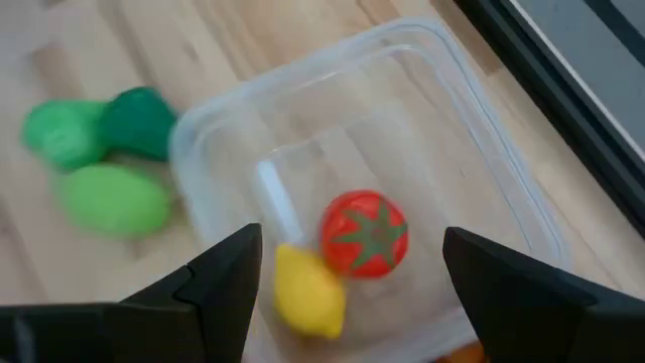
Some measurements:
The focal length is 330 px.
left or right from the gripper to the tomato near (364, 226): right
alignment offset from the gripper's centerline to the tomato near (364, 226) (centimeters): right by 1.4; down by 3.1
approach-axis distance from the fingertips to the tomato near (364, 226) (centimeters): 6.9
